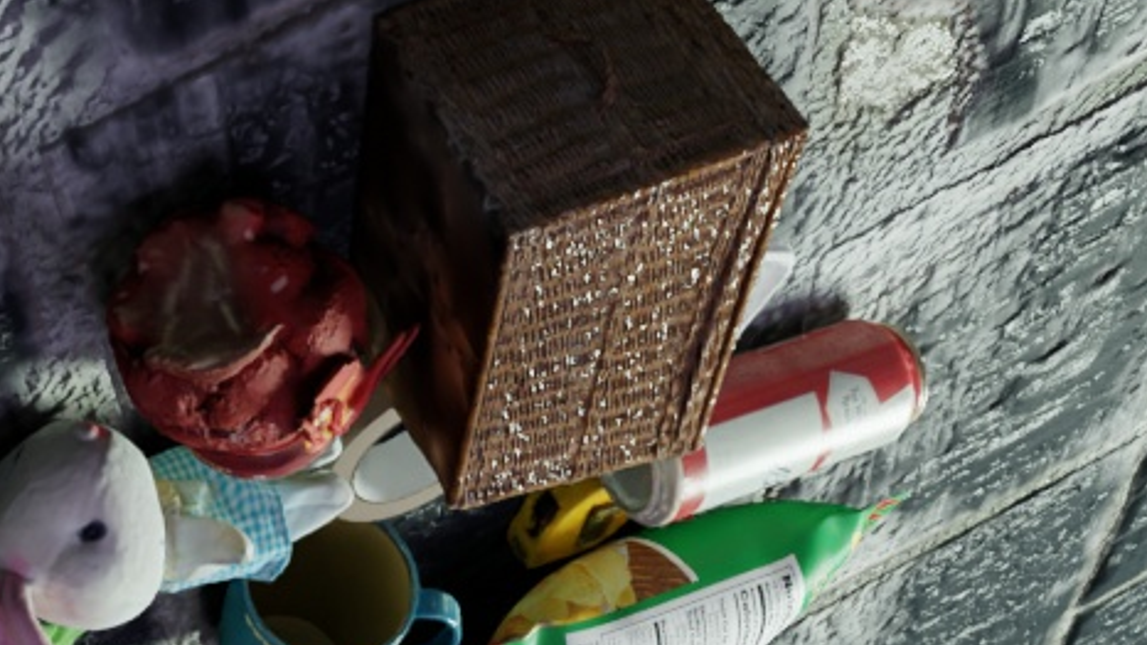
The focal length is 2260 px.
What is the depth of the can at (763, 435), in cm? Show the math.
Opposite edges: (604, 483), (919, 356)
True span ≈ 16.8 cm
Span in pixels = √((919 − 604)² + (483 − 356)²) = 340 px
Distance from the camera = focal length × true span / span in pixels = 2260 × 16.8 / 340 = 111.7 cm
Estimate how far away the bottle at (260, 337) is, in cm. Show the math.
Opposite edges: (144, 235), (345, 436)
True span ≈ 10.3 cm
Span in pixels = √((345 − 144)² + (436 − 235)²) = 284 px
Distance from the camera = focal length × true span / span in pixels = 2260 × 10.3 / 284 = 82.0 cm
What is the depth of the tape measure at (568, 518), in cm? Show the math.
Opposite edges: (509, 546), (614, 497)
True span ≈ 5.9 cm
Span in pixels = √((614 − 509)² + (546 − 497)²) = 116 px
Distance from the camera = focal length × true span / span in pixels = 2260 × 5.9 / 116 = 114.9 cm
